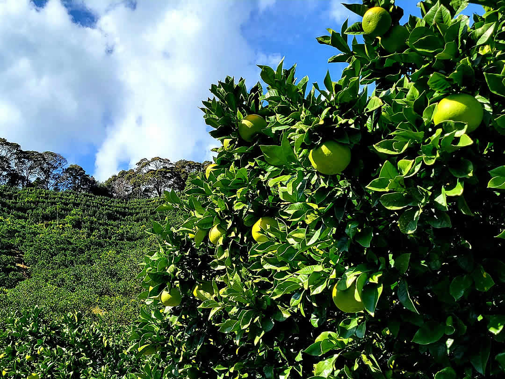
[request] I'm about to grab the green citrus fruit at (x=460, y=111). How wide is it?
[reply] ~8.2 cm
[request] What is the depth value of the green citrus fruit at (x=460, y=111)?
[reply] ~79.7 cm
